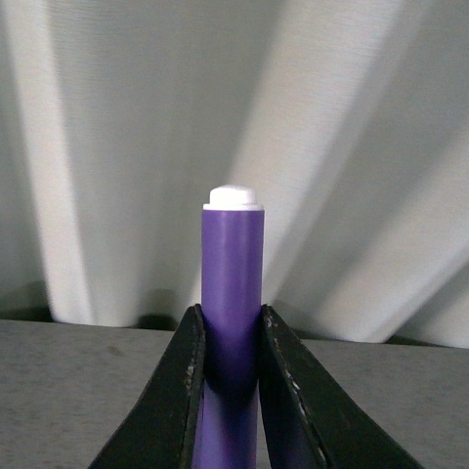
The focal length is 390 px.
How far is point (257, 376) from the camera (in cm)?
8.9
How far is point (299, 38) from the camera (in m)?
0.197
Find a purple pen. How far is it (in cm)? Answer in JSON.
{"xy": [232, 214], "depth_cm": 8.8}
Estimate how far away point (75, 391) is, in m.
0.343
